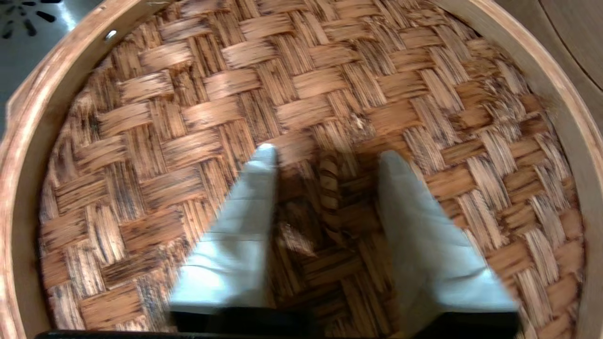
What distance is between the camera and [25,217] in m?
0.12

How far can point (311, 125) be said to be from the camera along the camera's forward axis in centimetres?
13.9

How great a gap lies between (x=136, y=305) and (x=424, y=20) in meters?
0.20

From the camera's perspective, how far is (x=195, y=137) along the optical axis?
0.442 feet

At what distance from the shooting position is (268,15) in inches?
6.18

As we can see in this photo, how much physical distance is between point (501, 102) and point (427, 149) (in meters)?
0.05

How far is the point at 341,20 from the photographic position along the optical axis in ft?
0.52

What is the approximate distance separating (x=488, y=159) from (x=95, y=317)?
0.608 ft

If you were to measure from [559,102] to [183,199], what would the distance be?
0.615 feet

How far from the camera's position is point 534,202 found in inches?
5.79

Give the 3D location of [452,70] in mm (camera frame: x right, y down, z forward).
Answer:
(78, -53, 157)

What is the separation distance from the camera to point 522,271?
140 millimetres

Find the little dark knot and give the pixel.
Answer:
(330, 188)

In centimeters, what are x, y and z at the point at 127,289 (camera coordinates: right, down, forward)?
(-7.0, 4.7, 12.2)

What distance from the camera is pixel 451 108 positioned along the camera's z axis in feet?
0.49
